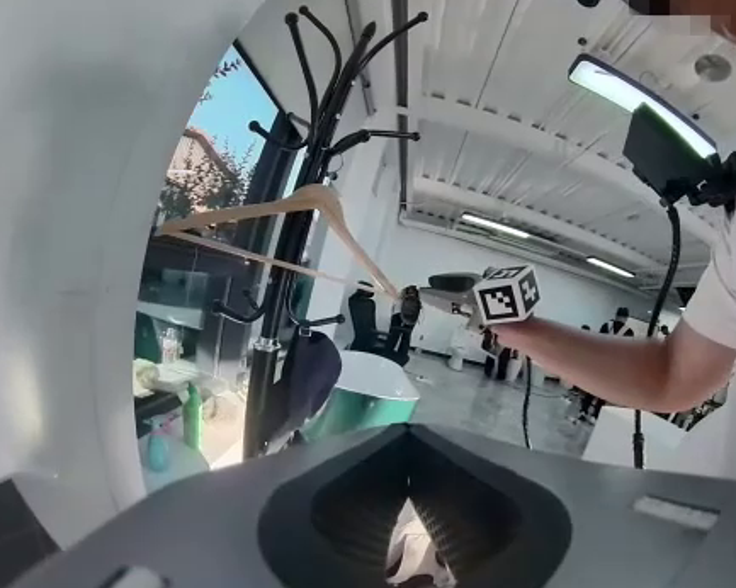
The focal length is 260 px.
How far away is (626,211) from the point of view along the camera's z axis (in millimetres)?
2125

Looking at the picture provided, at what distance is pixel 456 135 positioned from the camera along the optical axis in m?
2.31

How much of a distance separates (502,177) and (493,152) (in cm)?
54.5

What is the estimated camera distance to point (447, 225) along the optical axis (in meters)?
4.30

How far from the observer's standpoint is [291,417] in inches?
18.19

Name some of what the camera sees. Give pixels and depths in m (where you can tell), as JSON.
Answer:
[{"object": "rack", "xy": [317, 126], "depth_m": 0.444}, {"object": "hanger", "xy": [274, 213]}]

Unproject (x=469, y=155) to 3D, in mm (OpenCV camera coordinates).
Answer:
(1117, -1601, 2584)

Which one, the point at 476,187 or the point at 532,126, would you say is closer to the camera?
the point at 532,126

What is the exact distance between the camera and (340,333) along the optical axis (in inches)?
107.78

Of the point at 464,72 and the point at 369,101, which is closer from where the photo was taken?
the point at 464,72

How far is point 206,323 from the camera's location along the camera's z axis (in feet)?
4.05

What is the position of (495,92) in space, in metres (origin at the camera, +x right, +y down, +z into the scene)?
(0.954, -1.634, 1.594)

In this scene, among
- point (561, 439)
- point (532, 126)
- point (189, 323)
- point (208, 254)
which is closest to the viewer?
point (208, 254)

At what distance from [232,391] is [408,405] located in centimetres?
87.7

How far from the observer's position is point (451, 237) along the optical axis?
4332 millimetres

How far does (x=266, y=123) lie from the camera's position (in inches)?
43.30

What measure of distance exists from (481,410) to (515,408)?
61.0 centimetres

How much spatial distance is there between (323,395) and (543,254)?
4.73 meters
